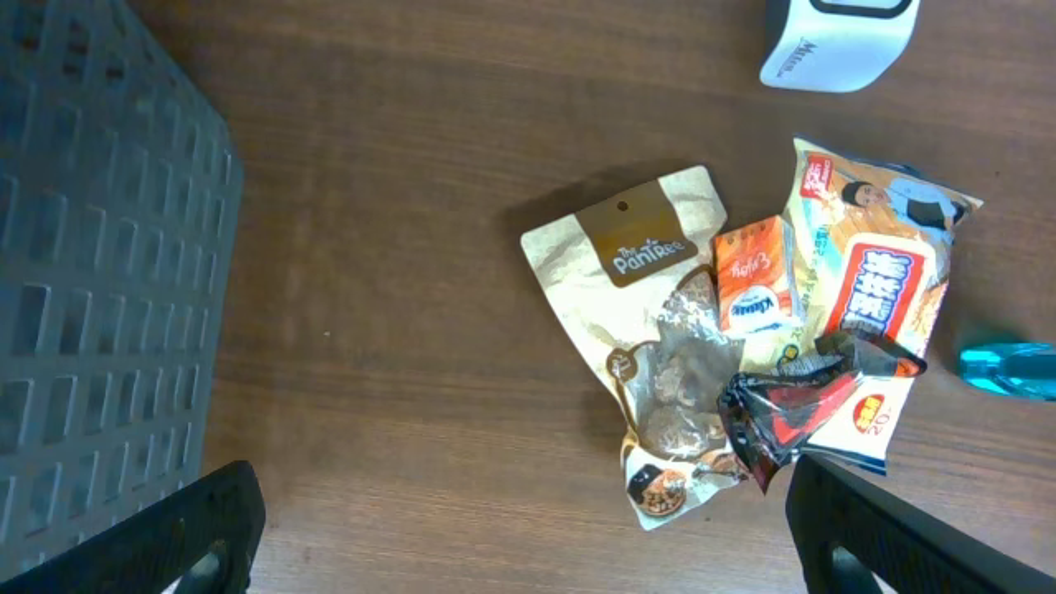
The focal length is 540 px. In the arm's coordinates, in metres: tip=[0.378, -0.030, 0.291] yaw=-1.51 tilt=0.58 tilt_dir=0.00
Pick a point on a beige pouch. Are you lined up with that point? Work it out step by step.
Beige pouch: at (621, 256)
Going straight down, the gripper lands at: (510, 396)
Offset right in the picture ≈ 0.074 m
Offset up in the picture ≈ 0.097 m
Picture right, in the arm's axes = (cos(yaw), sin(yaw)) = (cos(-1.51), sin(-1.51)) = (0.061, -0.998)
Picture up, in the arm's axes = (-sin(yaw), cos(yaw)) = (0.998, 0.061)
Move = offset right × picture right + offset up × picture up = 0.074 × (0.061, -0.998) + 0.097 × (0.998, 0.061) = (0.101, -0.068) m
Goal = tip + move = (0.378, -0.030) + (0.101, -0.068) = (0.479, -0.098) m
Length of the move = √(0.101² + (-0.068)²) = 0.122 m
Lined up (within 0.02 m)? 0.122 ≥ 0.02, so no
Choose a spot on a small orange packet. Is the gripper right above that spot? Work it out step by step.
Small orange packet: at (761, 307)
Going straight down, the gripper lands at: (510, 396)
Offset right in the picture ≈ 0.163 m
Offset up in the picture ≈ 0.061 m
Picture right, in the arm's axes = (cos(yaw), sin(yaw)) = (cos(-1.51), sin(-1.51)) = (0.061, -0.998)
Picture up, in the arm's axes = (-sin(yaw), cos(yaw)) = (0.998, 0.061)
Move = offset right × picture right + offset up × picture up = 0.163 × (0.061, -0.998) + 0.061 × (0.998, 0.061) = (0.071, -0.159) m
Goal = tip + move = (0.378, -0.030) + (0.071, -0.159) = (0.449, -0.189) m
Length of the move = √(0.071² + (-0.159)²) = 0.174 m
Lined up (within 0.02 m)? 0.174 ≥ 0.02, so no
